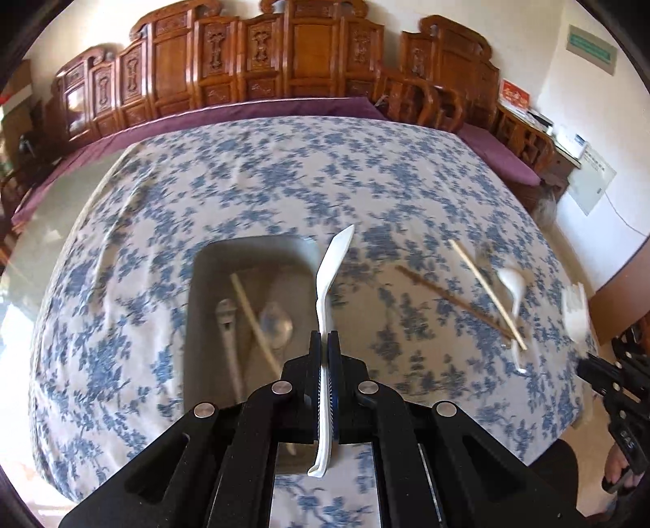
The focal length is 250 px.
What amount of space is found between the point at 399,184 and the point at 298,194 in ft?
0.590

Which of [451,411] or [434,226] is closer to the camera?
[451,411]

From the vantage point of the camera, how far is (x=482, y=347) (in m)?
0.247

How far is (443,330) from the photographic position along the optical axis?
25.7cm

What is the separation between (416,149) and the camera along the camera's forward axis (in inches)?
19.97

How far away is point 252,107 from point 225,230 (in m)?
0.908

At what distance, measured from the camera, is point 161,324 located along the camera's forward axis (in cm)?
23.0

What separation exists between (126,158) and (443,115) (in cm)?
106.1

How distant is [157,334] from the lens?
8.79 inches

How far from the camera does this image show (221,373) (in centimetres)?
21.2

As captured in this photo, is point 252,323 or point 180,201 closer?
point 252,323

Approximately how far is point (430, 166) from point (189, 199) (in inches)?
18.62

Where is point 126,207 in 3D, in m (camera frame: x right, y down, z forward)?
(-0.344, -0.120, 0.322)

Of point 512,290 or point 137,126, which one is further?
point 137,126

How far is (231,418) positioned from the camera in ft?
0.231

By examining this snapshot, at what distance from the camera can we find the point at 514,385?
219 millimetres

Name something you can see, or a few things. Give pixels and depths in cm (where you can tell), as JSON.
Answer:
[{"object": "grey utensil box", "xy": [203, 260], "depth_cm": 22.7}, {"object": "white plastic spoon", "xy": [331, 268]}]

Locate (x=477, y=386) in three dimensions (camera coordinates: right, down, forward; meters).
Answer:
(0.170, 0.122, 0.220)
